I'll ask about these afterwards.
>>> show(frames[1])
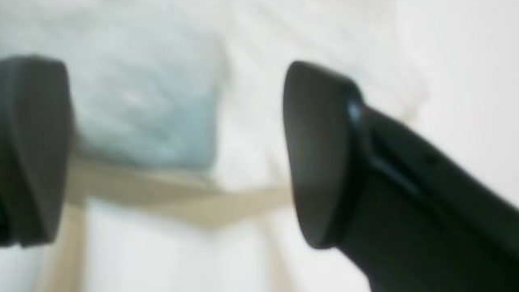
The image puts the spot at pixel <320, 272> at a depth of 0.17m.
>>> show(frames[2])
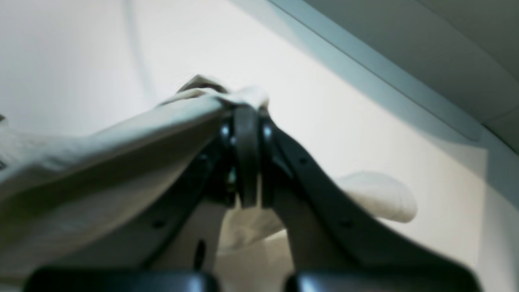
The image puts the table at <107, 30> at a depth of 0.31m.
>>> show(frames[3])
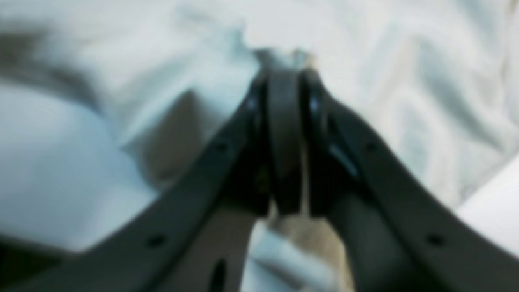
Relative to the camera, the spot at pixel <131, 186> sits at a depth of 0.19m.
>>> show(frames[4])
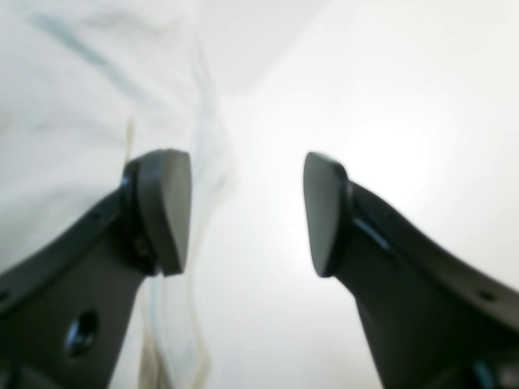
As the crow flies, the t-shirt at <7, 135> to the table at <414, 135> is 0.38m.
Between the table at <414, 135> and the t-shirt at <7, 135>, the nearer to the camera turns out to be the t-shirt.
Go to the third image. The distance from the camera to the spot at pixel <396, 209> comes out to 0.06m.
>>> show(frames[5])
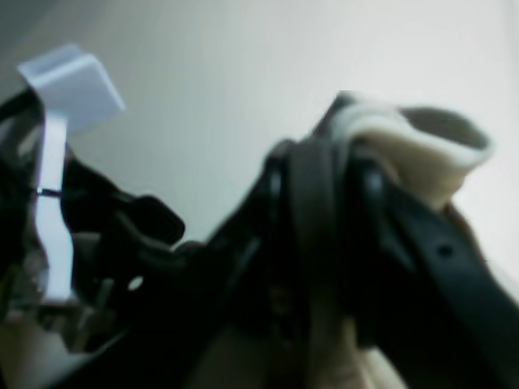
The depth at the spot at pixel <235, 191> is 0.35m.
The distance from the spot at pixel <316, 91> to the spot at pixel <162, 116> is 0.12m.
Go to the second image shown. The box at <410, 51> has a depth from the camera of 0.44m.
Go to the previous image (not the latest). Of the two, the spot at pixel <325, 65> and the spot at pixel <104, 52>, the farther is the spot at pixel <325, 65>.
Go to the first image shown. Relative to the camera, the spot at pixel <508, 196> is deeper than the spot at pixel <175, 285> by 0.06m.
